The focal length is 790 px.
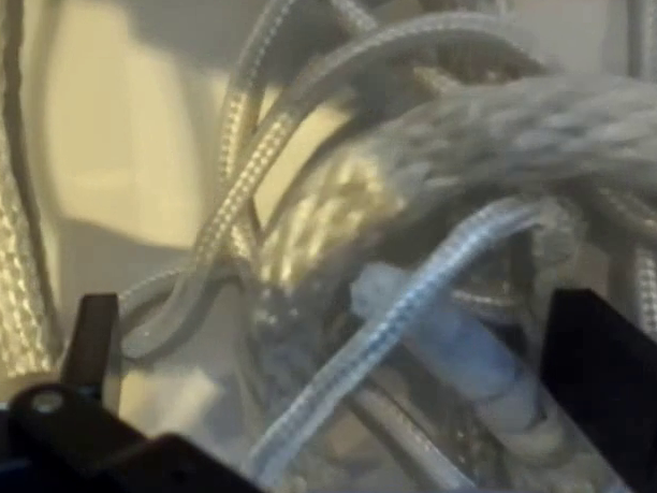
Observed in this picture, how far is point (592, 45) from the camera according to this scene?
166 millimetres

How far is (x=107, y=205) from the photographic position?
0.176 metres

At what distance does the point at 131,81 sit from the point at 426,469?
0.106m

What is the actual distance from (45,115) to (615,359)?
125 millimetres

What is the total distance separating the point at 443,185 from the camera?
0.150 metres

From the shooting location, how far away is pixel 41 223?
0.581ft

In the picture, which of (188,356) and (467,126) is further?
(188,356)

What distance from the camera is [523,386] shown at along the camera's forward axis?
164mm

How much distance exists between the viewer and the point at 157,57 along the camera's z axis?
168 millimetres

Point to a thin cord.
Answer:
(384, 334)

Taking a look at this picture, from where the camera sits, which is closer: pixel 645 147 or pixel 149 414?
pixel 645 147

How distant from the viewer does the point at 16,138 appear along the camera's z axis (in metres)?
0.170

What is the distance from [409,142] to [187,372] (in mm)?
77

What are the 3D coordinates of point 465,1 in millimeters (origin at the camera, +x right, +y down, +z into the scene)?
(26, -47, 158)

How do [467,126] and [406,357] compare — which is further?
[406,357]

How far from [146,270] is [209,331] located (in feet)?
0.067

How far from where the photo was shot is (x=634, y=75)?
0.164 meters

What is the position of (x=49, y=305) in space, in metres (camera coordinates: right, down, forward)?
(-0.066, 0.014, 0.178)
